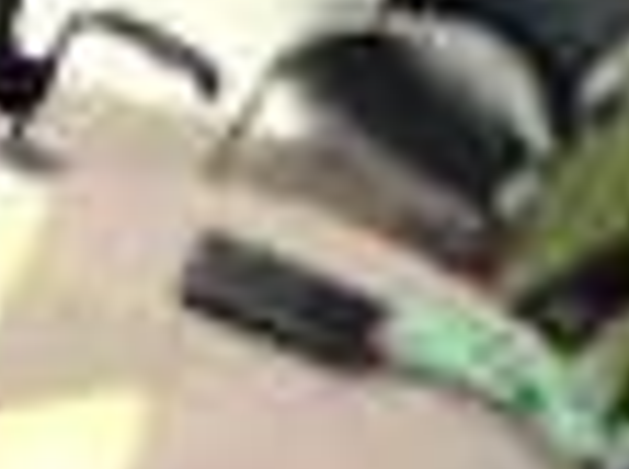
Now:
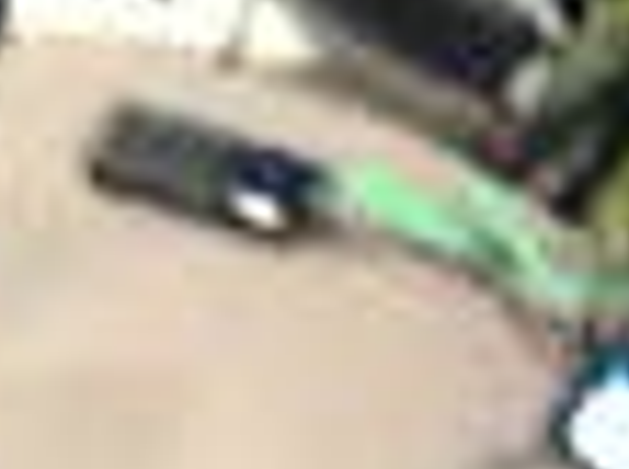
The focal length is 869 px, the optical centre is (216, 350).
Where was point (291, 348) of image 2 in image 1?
[350, 467]
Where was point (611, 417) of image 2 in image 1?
out of view
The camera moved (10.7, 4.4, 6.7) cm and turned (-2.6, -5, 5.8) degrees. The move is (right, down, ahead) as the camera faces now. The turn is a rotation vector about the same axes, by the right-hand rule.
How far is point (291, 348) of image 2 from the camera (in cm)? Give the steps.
In image 1: (350, 467)
Lens distortion: small
Without the rotation = (350, 467) rotated by (2.6, 5, -5.8) degrees = (437, 411)
Parallax in x = 437 − 291 = 146 px
Pixels from centre = 437 − 216 = 221 px
Depth = (focal length × move right − pixels from centre × move ahead) ÷ parallax = (869 × 10.7 − 221 × 6.7) ÷ 146 = (9298.3 − 1480.7) ÷ 146 = 7817.6 ÷ 146 = 53.5 cm
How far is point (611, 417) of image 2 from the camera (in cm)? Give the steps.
In image 1: out of view, so can't triangulate
Depth ≈ 47.4 cm
